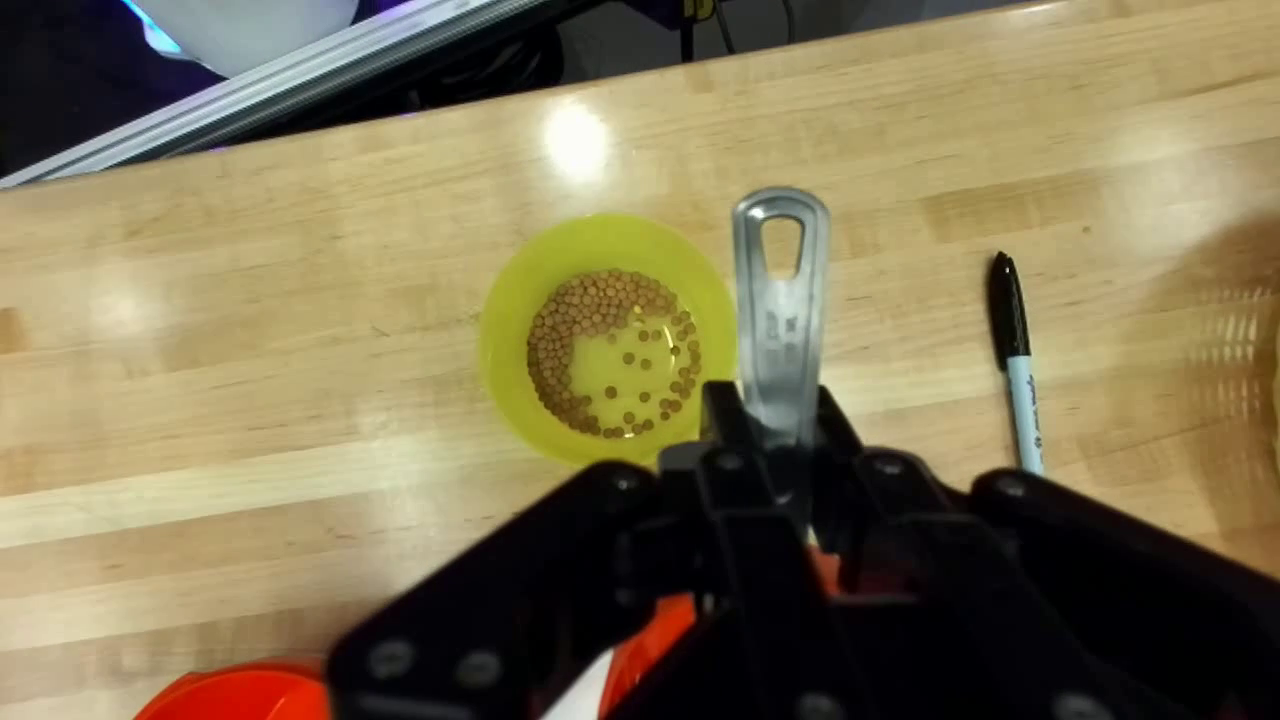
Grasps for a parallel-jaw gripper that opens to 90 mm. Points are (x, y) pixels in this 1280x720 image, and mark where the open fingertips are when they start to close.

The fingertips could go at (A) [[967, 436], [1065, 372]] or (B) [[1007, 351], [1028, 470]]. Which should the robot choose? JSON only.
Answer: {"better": "A", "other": "finger_hits_object"}

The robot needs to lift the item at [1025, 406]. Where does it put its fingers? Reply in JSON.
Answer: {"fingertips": [[972, 358], [1052, 355]]}

